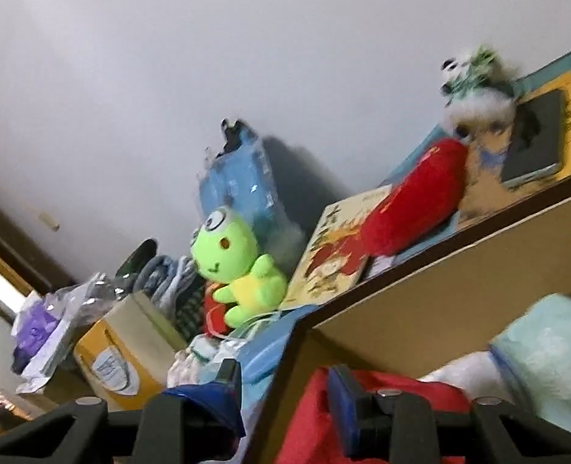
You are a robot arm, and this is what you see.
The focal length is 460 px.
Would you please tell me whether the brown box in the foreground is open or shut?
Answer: Open
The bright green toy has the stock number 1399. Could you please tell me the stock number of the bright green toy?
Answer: 1399
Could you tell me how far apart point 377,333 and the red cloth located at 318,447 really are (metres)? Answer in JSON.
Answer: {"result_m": 0.147}
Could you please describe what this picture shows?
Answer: A tilted view of a cluttered surface by a pale wall, with a bright green toy, a red item and other assorted things behind an open brown box holding red and pale items, and dark gripper parts along the bottom edge.
